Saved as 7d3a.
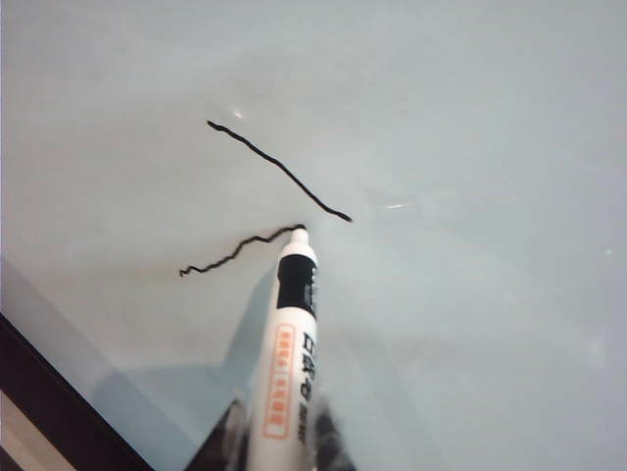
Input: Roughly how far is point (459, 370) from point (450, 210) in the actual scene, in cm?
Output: Around 6.4 cm.
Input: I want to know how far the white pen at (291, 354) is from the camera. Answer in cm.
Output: The camera is 10.7 cm from the white pen at (291, 354).
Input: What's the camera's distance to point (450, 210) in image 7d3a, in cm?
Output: About 15.5 cm from the camera.
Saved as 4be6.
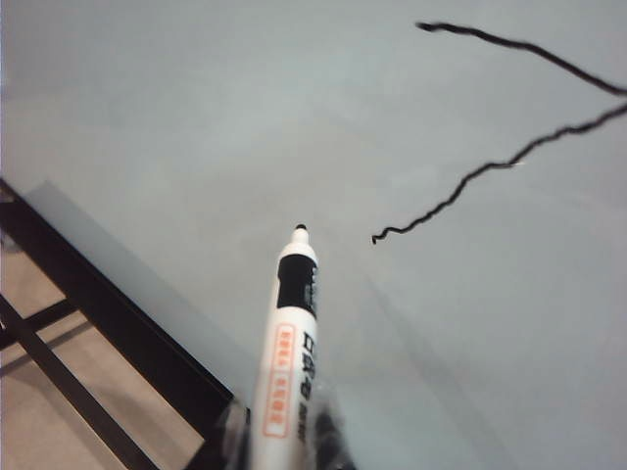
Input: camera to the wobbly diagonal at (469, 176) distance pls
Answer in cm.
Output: Around 16.1 cm.
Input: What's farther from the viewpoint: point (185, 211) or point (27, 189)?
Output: Point (27, 189) sits farther back.
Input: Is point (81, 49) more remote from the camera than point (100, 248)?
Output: Nope
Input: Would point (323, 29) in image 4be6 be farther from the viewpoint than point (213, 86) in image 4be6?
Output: Nope
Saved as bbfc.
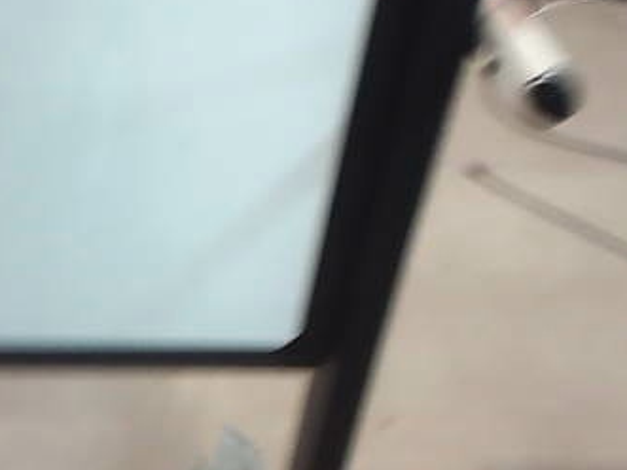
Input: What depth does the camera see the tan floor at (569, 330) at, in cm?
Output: The camera is 142.5 cm from the tan floor at (569, 330).
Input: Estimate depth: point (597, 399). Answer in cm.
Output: Estimated at 132.4 cm.
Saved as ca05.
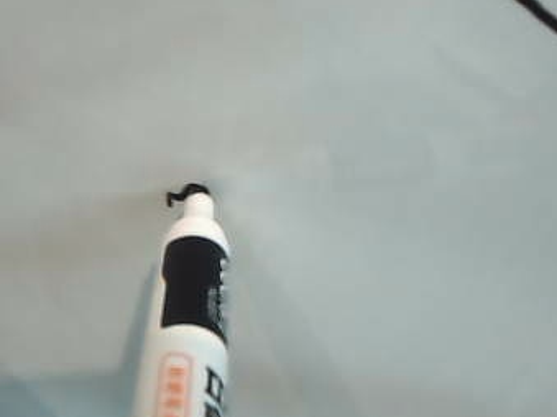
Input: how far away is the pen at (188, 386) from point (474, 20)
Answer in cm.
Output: Somewhere around 7.8 cm.
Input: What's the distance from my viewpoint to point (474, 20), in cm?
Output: It's about 13.1 cm away.
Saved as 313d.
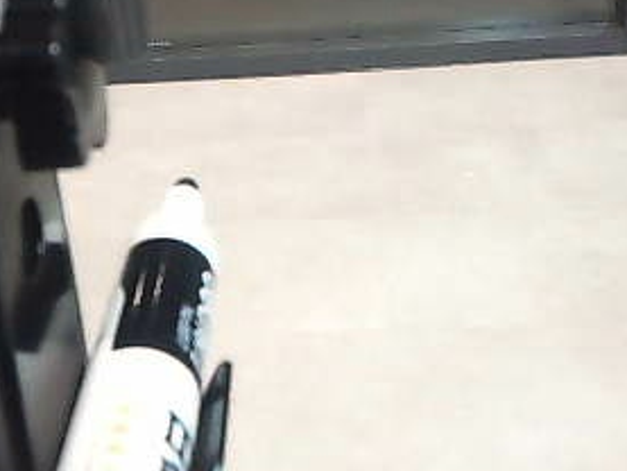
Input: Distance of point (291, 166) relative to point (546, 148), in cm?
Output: Looks like 45.8 cm.
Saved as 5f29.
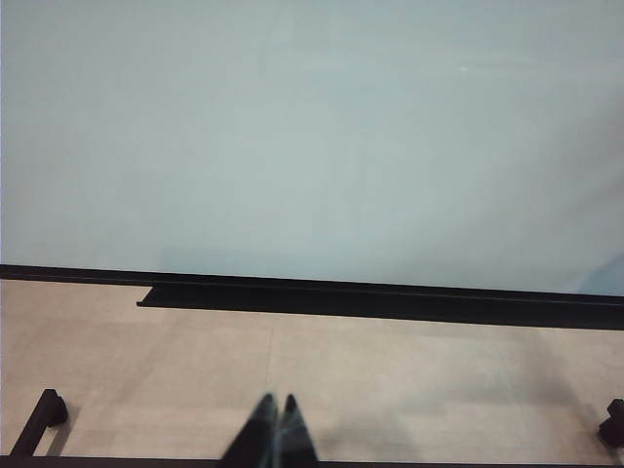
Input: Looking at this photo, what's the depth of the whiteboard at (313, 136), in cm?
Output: Close to 50.6 cm.
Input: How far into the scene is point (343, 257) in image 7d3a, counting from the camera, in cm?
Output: It's roughly 18.2 cm from the lens.
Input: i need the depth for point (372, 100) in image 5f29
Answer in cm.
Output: About 48.1 cm from the camera.
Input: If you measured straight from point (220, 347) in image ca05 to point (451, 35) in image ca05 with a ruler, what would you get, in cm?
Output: 6.8 cm
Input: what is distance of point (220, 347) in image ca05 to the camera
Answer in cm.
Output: Depth: 12.2 cm.
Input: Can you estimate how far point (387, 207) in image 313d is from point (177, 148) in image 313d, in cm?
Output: It's about 44.3 cm.
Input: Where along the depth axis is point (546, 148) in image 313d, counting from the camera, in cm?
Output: Roughly 191.5 cm from the viewpoint.
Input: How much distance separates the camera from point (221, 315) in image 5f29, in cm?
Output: I'd say 57.1 cm.
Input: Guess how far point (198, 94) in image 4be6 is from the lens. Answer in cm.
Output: It's 24.4 cm away.
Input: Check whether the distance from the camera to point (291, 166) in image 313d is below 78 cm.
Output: Nope
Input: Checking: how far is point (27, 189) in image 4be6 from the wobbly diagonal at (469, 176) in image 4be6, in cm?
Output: roughly 49.2 cm
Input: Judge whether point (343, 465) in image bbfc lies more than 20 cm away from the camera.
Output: Yep
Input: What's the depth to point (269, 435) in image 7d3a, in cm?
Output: I'd estimate 8.4 cm.
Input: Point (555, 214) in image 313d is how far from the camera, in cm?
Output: It's about 173.1 cm away.
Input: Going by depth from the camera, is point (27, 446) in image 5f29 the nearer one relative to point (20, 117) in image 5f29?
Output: Yep
